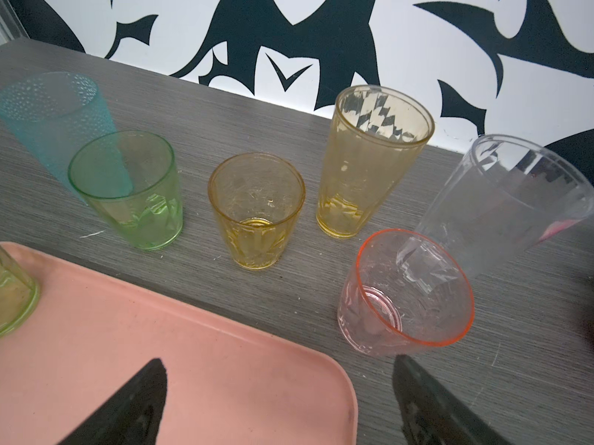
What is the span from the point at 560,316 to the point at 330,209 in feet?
0.91

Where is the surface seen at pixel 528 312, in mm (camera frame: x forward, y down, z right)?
(292, 93, 255)

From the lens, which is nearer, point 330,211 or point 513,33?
point 330,211

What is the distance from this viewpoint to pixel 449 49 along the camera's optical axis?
15.55 inches

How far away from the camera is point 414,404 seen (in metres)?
0.08

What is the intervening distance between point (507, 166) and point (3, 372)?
44.7 centimetres

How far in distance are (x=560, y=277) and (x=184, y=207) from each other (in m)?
0.47

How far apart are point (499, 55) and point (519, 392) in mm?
415

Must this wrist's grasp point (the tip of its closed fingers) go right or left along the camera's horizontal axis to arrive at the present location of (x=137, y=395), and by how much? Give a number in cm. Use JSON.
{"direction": "left", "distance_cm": 4.4}

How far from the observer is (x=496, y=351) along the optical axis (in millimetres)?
260

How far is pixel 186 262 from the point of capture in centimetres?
26.1

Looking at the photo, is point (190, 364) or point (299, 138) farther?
point (299, 138)

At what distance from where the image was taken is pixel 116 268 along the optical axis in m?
0.24

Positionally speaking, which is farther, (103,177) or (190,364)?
(103,177)

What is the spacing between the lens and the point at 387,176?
222mm

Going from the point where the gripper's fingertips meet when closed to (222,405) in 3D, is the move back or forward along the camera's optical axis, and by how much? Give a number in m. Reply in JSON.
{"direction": "forward", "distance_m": 0.101}

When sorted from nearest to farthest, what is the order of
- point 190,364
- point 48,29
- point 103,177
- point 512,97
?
point 190,364 < point 103,177 < point 512,97 < point 48,29

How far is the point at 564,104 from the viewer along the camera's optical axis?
16.39 inches

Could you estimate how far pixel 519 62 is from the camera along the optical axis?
39.1 cm

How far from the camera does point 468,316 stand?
0.17 metres

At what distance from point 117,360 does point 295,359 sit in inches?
5.96

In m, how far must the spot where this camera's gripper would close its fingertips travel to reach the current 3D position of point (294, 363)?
0.14

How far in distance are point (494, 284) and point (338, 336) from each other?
203 mm

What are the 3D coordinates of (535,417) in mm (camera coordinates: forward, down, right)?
(232, 160, 208)

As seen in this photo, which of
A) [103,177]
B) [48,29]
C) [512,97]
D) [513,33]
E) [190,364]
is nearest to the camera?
[190,364]

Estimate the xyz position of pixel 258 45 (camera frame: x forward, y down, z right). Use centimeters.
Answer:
(43.9, -29.4, -7.0)

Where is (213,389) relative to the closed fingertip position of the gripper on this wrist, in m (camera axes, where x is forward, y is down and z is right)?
(0.106, 0.078, -0.062)
